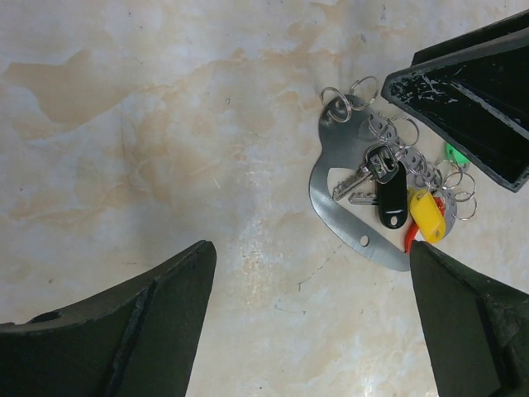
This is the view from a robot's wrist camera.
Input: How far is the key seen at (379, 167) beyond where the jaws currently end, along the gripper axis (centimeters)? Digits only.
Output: 8.9
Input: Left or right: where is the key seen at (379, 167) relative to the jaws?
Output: right
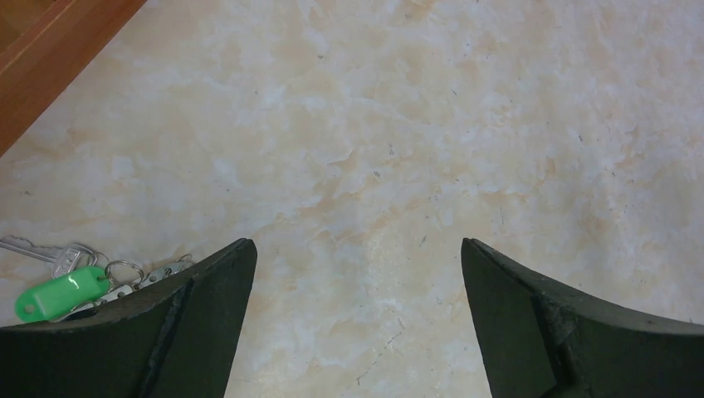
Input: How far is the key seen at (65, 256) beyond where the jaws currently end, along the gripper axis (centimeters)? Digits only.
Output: 3.6
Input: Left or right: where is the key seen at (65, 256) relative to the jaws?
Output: left
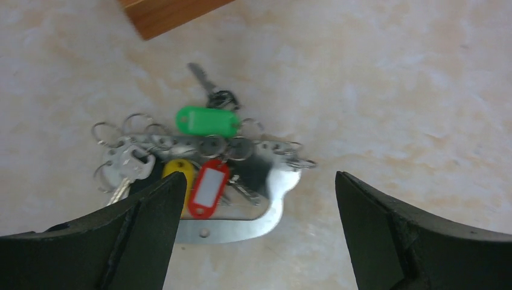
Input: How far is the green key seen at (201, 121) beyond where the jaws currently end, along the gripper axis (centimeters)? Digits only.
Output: 6.5
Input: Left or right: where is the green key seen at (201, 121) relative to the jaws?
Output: left
